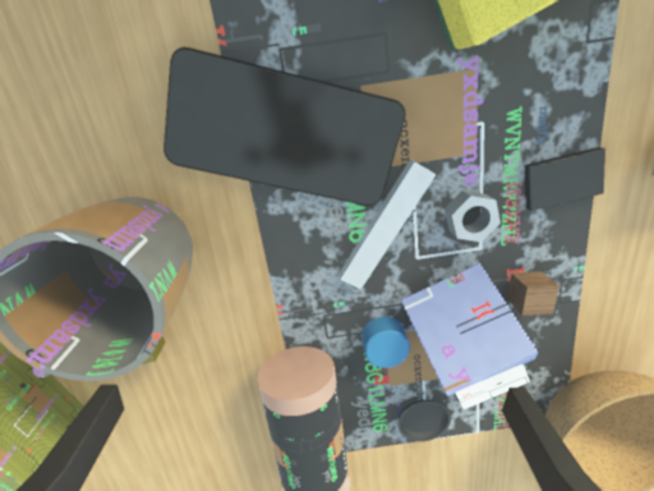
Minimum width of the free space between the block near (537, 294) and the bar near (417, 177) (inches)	4
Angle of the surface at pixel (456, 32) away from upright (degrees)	0
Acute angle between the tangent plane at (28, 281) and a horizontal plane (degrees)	88
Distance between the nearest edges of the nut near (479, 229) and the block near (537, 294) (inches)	2
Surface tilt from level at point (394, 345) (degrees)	0
